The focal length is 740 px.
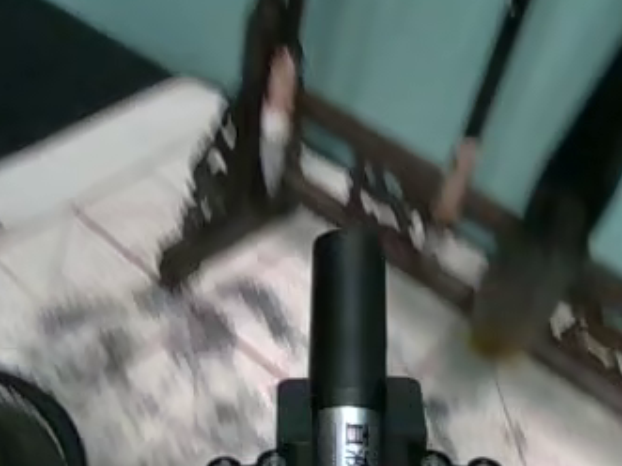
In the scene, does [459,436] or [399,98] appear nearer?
[459,436]

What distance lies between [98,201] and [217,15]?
167mm

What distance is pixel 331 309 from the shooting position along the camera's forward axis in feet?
0.551

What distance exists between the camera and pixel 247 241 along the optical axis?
0.351 meters

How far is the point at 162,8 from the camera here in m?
0.486

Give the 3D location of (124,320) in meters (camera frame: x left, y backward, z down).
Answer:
(0.079, -0.319, 0.037)

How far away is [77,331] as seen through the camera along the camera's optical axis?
1.027 ft

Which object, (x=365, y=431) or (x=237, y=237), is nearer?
(x=365, y=431)

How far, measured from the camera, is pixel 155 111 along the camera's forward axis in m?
0.404

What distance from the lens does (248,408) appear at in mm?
298

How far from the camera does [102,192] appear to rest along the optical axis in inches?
14.31

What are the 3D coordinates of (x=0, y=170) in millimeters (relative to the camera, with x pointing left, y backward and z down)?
(154, -365, -32)

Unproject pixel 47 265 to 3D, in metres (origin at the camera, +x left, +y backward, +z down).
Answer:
(0.118, -0.333, 0.014)

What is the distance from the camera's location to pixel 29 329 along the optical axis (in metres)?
0.311

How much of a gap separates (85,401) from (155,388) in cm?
2.7

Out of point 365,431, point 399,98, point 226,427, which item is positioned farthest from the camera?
point 399,98

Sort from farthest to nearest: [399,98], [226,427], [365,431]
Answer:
[399,98] → [226,427] → [365,431]

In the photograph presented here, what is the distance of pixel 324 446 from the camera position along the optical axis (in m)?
0.159

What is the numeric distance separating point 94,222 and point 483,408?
19.4 centimetres

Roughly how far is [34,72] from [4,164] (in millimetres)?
85

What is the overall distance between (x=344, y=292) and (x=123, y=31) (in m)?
0.412

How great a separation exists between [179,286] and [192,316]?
0.017 meters

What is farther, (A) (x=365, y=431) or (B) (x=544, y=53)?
(B) (x=544, y=53)
